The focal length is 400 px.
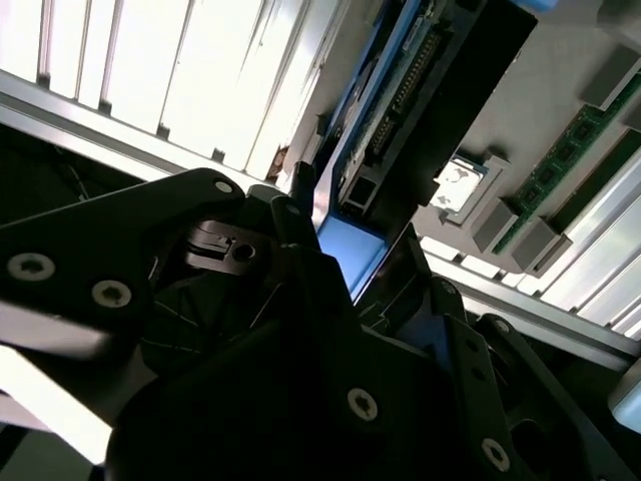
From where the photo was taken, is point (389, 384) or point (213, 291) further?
point (213, 291)

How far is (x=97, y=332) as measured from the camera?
0.060 m

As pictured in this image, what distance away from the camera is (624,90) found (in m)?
0.218

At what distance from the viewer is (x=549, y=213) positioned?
283 millimetres

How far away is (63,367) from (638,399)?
445mm

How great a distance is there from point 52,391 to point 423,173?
9.9cm

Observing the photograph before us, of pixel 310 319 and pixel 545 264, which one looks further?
pixel 545 264

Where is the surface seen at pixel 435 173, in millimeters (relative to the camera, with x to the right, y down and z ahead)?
(33, -19, 114)

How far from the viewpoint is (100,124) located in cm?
26.7

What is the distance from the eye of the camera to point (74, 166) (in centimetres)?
118.0

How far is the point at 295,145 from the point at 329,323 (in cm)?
20.2

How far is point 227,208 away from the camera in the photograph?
0.103 metres

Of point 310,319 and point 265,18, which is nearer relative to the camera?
point 310,319

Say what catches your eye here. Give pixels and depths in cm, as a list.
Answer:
- disk (345, 251): 12.3 cm

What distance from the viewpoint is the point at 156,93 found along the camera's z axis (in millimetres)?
257

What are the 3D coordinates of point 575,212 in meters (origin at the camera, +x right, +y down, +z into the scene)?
(0.175, -0.018, 0.268)

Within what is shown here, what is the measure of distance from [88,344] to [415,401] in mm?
60

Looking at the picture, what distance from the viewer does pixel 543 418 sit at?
0.308 ft
